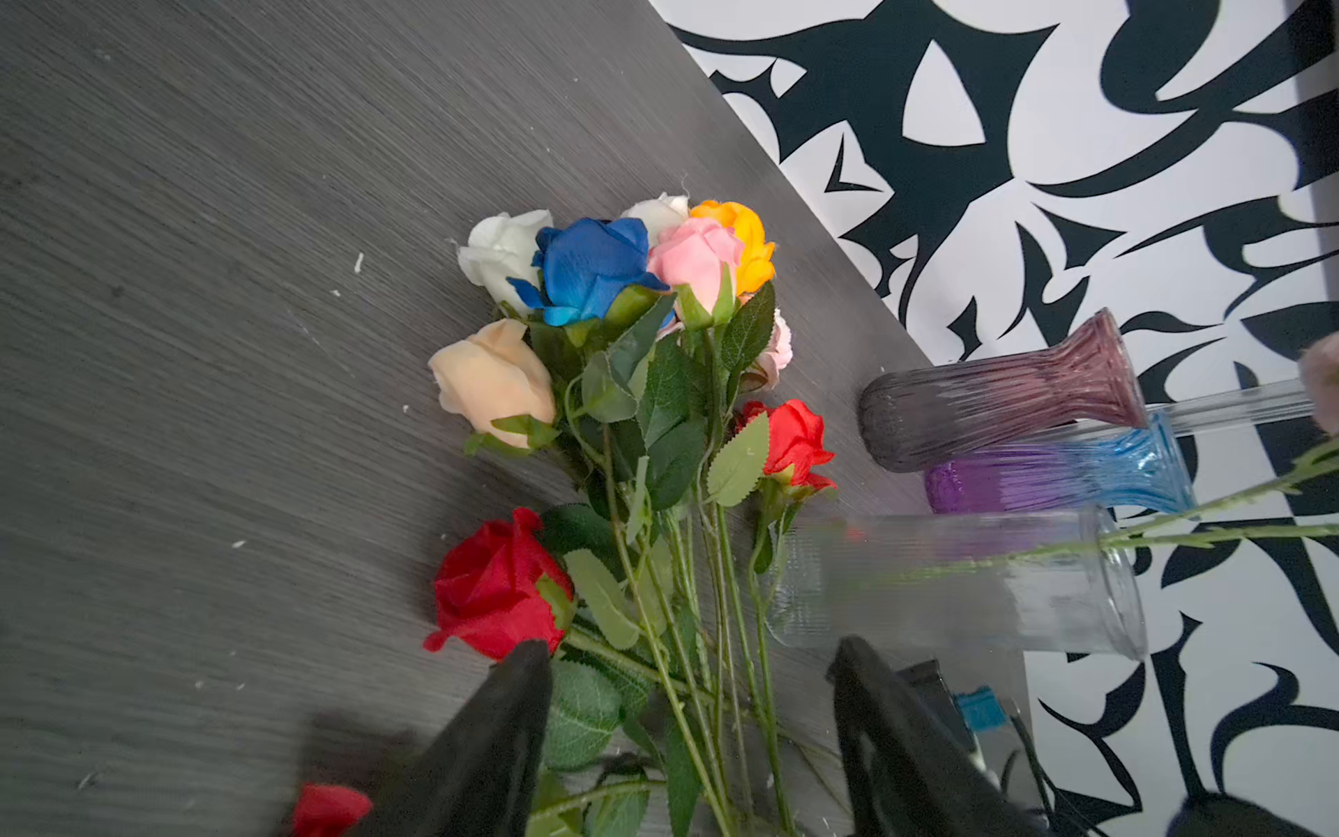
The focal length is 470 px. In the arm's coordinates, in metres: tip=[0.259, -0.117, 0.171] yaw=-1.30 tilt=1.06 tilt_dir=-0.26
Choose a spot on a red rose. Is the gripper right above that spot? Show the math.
Red rose: at (495, 612)
Going straight down, the gripper lands at: (465, 641)
Error right in the picture: about 0.007 m
Error up in the picture: about 0.010 m
Picture right, in the arm's axes = (cos(yaw), sin(yaw)) = (cos(-1.30), sin(-1.30)) = (0.267, -0.964)
Picture up, in the arm's axes = (-sin(yaw), cos(yaw)) = (0.964, 0.267)
Move = error right * picture right + error up * picture up = 0.007 * (0.267, -0.964) + 0.010 * (0.964, 0.267) = (0.012, -0.004) m
Target = tip + move = (0.259, -0.117) + (0.012, -0.004) = (0.271, -0.121) m
Distance to move = sqrt(0.012^2 + (-0.004)^2) = 0.013 m
Lined up (within 0.02 m)? 0.013 < 0.02, so yes
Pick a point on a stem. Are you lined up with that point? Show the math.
Stem: at (634, 786)
Going straight down, the gripper lands at: (465, 641)
Error right in the picture: about 0.099 m
Error up in the picture: about -0.066 m
Picture right, in the arm's axes = (cos(yaw), sin(yaw)) = (cos(-1.30), sin(-1.30)) = (0.267, -0.964)
Picture up, in the arm's axes = (-sin(yaw), cos(yaw)) = (0.964, 0.267)
Move = error right * picture right + error up * picture up = 0.099 * (0.267, -0.964) + (-0.066) * (0.964, 0.267) = (-0.037, -0.113) m
Target = tip + move = (0.259, -0.117) + (-0.037, -0.113) = (0.222, -0.230) m
Distance to move = sqrt((-0.037)^2 + (-0.113)^2) = 0.119 m
Lined up (within 0.02 m)? 0.119 >= 0.02, so no
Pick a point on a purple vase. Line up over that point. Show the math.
Purple vase: at (941, 411)
Going straight down, the gripper lands at: (465, 641)
Error right in the picture: about 0.394 m
Error up in the picture: about 0.171 m
Picture right, in the arm's axes = (cos(yaw), sin(yaw)) = (cos(-1.30), sin(-1.30)) = (0.267, -0.964)
Picture up, in the arm's axes = (-sin(yaw), cos(yaw)) = (0.964, 0.267)
Move = error right * picture right + error up * picture up = 0.394 * (0.267, -0.964) + 0.171 * (0.964, 0.267) = (0.270, -0.334) m
Target = tip + move = (0.259, -0.117) + (0.270, -0.334) = (0.529, -0.451) m
Distance to move = sqrt(0.270^2 + (-0.334)^2) = 0.429 m
Lined up before the move (within 0.02 m)? 0.429 >= 0.02, so no
